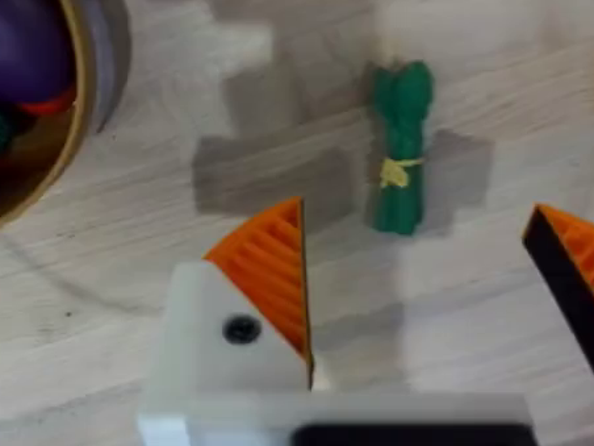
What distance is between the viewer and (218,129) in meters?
0.286

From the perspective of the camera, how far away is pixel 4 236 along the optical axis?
289 mm

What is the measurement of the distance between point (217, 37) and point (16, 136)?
11.8 cm

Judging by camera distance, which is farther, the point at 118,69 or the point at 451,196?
the point at 451,196

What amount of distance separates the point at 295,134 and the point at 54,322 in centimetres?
19.3

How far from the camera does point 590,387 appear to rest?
35.9 centimetres

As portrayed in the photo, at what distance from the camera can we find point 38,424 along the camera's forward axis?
32.2 cm

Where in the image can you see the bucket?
[63,142]

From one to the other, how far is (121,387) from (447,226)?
0.793 feet

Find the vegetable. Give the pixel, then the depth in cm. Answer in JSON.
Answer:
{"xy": [400, 146], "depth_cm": 27.5}

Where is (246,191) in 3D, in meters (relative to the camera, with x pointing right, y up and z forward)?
(-0.031, 0.019, 0.296)

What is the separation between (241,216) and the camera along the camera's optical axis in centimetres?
29.9

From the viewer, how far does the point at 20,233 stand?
290 mm

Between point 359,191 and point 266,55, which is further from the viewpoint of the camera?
point 359,191

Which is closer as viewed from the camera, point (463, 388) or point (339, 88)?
point (339, 88)

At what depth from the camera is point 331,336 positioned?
326 millimetres

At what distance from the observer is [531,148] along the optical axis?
0.306 metres

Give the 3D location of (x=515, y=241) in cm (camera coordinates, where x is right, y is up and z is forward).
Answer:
(14.8, -1.2, 32.1)

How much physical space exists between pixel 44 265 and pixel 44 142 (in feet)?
0.296
